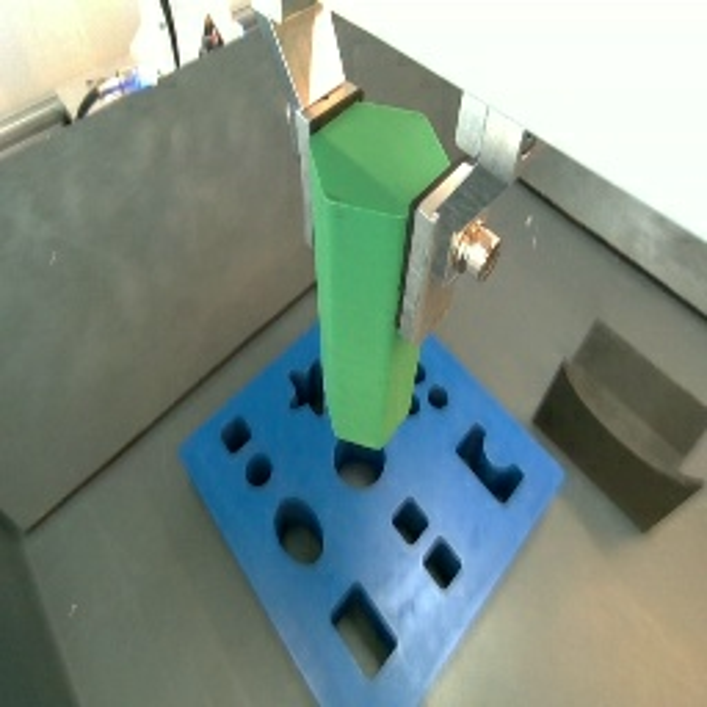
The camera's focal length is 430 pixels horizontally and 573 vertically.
Question: Give a pixel on the blue block, and its distance along the optical axis in meters.
Answer: (385, 512), 0.332 meters

